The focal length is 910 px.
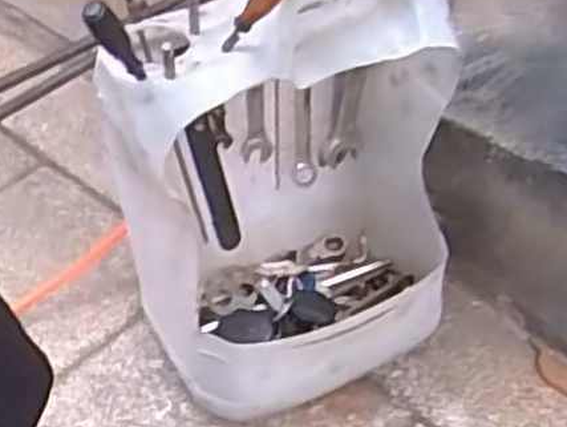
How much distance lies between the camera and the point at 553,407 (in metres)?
0.751

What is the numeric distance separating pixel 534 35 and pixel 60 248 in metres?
0.483

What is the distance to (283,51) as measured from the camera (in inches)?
22.51

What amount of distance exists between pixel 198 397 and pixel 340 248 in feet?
0.724

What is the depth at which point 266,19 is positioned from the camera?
0.547m

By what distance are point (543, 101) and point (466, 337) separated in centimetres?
21.0

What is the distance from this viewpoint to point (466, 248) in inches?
31.75

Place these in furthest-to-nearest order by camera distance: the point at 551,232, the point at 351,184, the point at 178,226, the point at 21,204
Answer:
1. the point at 21,204
2. the point at 351,184
3. the point at 551,232
4. the point at 178,226

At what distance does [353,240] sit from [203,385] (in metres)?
0.232

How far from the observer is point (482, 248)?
79.1 cm

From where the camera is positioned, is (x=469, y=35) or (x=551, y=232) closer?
(x=551, y=232)

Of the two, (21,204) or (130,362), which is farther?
(21,204)

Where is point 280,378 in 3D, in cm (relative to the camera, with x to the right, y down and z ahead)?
(-0.2, 12.3, 68.3)

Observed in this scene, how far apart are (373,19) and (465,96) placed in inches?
6.33

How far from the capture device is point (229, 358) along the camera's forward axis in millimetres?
665

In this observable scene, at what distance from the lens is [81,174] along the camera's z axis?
3.197 ft

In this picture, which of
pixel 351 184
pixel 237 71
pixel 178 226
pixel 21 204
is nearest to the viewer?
pixel 237 71

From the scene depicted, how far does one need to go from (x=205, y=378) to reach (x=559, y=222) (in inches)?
11.55

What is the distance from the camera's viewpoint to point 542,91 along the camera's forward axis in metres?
0.762

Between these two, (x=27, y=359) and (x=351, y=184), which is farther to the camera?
(x=351, y=184)

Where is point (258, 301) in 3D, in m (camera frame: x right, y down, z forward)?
(-0.022, 0.076, 0.791)

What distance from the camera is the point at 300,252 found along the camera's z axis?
86.5 centimetres

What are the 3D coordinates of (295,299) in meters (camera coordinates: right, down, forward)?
(0.010, 0.073, 0.769)
